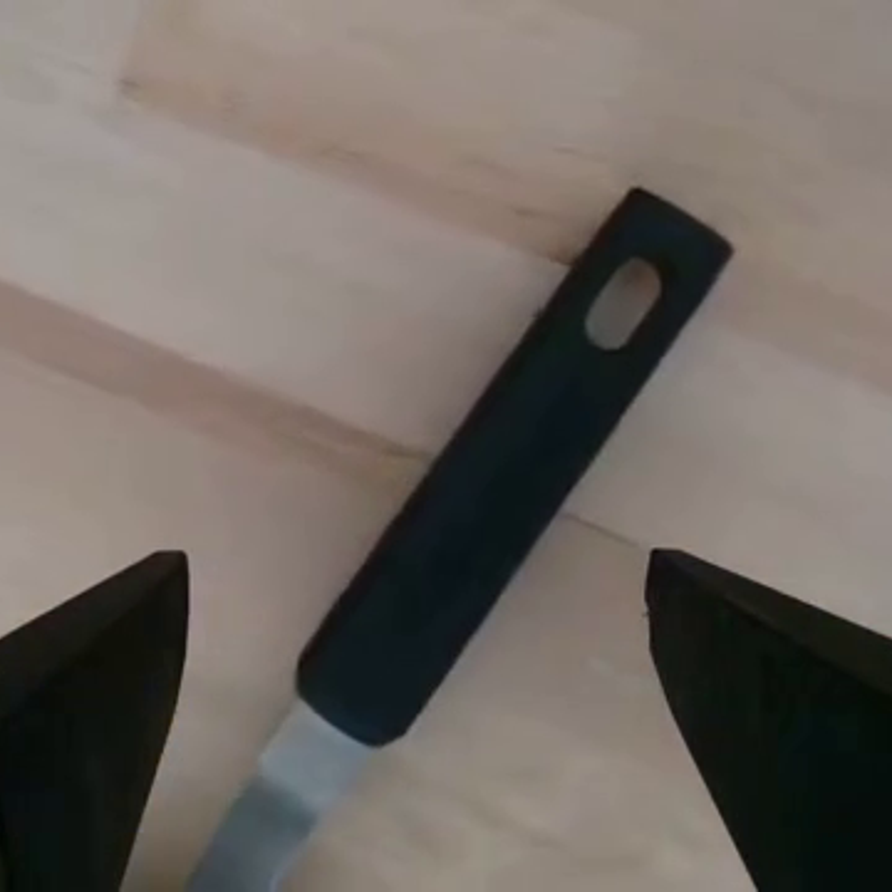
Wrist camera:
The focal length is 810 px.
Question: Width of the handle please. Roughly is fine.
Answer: Best guess: 1 inch.

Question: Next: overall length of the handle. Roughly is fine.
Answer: around 5 inches

